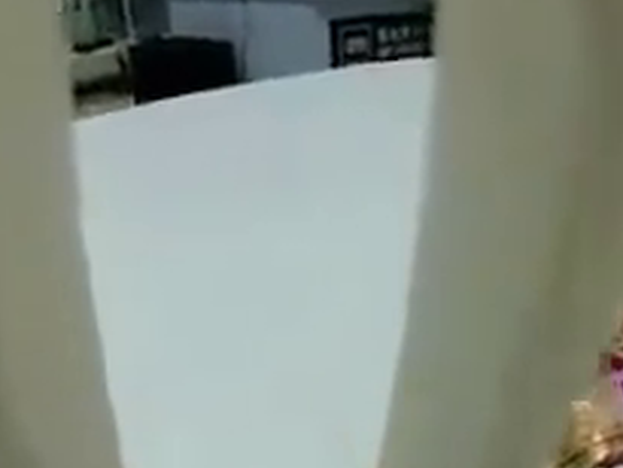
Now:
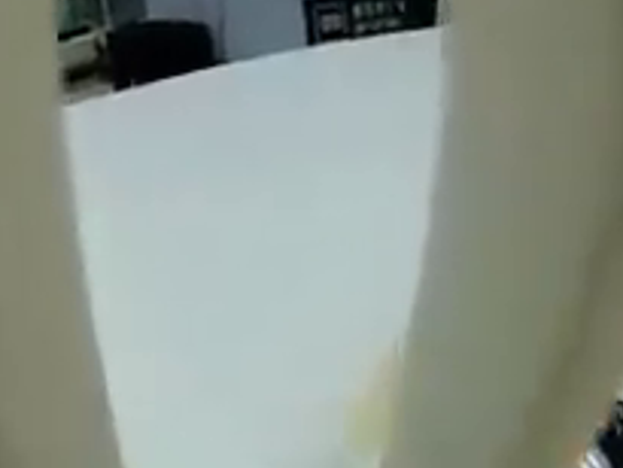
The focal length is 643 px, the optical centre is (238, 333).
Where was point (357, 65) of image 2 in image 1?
[377, 88]
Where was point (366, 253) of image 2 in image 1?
[398, 294]
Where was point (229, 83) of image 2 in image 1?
[248, 101]
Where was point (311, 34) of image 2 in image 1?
[335, 56]
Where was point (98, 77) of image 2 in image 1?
[120, 91]
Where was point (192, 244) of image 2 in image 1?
[208, 274]
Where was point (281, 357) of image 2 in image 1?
[303, 411]
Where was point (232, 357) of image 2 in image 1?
[248, 408]
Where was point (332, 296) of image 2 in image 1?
[361, 342]
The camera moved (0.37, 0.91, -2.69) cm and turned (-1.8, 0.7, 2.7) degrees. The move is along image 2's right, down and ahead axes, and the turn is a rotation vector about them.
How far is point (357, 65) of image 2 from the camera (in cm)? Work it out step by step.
In image 1: (377, 88)
Lens distortion: too large to triangulate
Depth by eye ≈ 60.0 cm
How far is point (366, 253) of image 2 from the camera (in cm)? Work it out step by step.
In image 1: (398, 294)
Lens distortion: small
With the camera's turn undone = (398, 294) rotated by (1.8, -0.7, -2.7) degrees = (388, 267)
Disparity in x = 388 − 366 = 22 px
Pixels from centre = 388 − 238 = 150 px
Depth = (focal length × move right − pixels from centre × move ahead) / disparity = (643 × 0.37 − 150 × (-2.69)) / 22 = (237.91 − (-403.5)) / 22 = 641.41 / 22 = 29.2 cm
